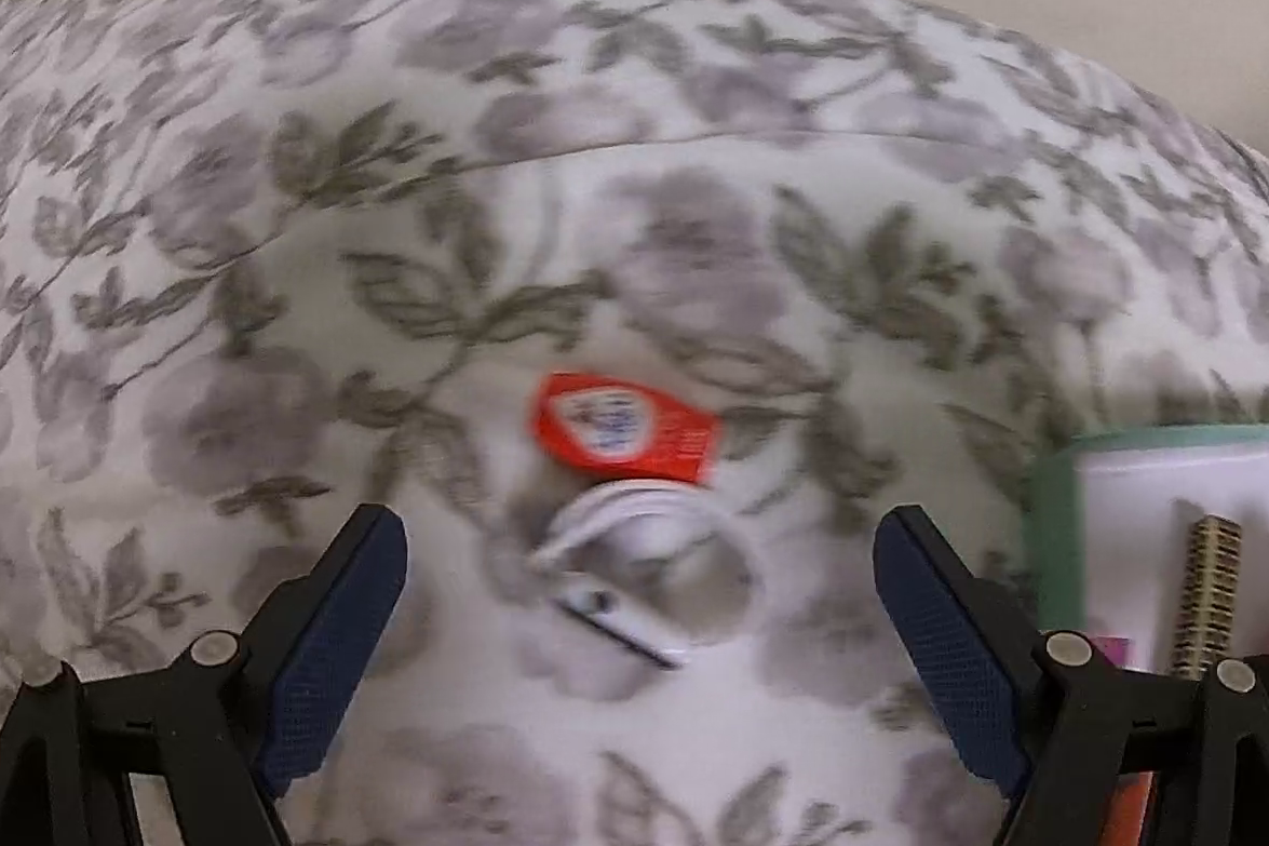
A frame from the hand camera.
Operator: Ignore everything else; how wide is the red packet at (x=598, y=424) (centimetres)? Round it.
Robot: 3
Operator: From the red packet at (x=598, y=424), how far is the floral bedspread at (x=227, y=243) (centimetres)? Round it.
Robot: 17
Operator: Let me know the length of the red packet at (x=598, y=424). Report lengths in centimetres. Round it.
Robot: 5
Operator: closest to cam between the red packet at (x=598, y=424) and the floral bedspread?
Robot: red packet
